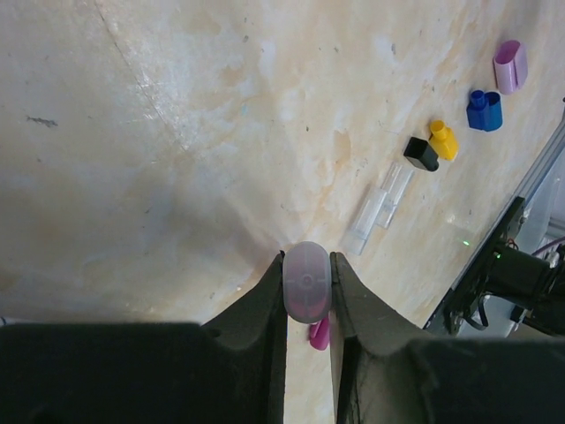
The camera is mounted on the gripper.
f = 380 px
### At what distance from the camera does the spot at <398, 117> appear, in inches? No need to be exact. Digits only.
8

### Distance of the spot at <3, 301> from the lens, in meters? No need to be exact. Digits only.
0.11

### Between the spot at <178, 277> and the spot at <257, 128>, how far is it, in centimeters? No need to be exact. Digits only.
6

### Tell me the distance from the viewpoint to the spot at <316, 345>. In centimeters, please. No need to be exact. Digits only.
23

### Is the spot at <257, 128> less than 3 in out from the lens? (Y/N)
N

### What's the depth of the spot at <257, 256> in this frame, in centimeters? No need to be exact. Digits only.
17

